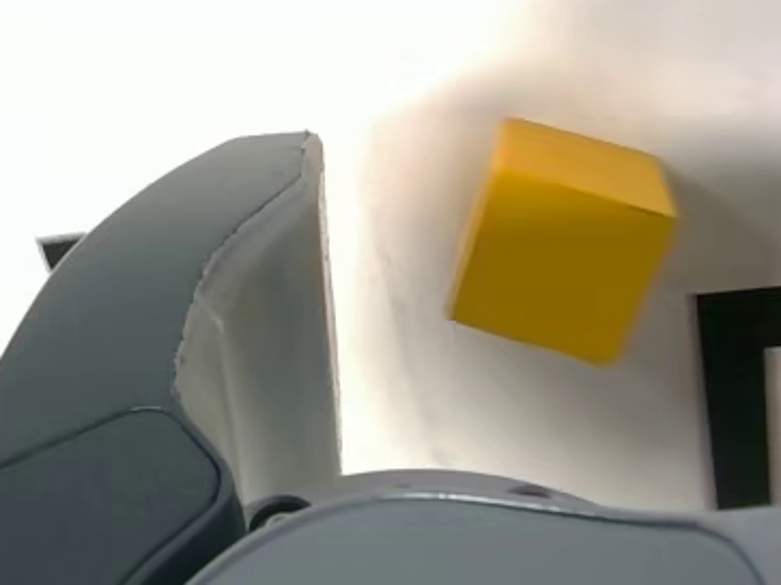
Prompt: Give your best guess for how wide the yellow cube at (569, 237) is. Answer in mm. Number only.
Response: 40

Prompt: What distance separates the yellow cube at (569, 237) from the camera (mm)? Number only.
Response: 182

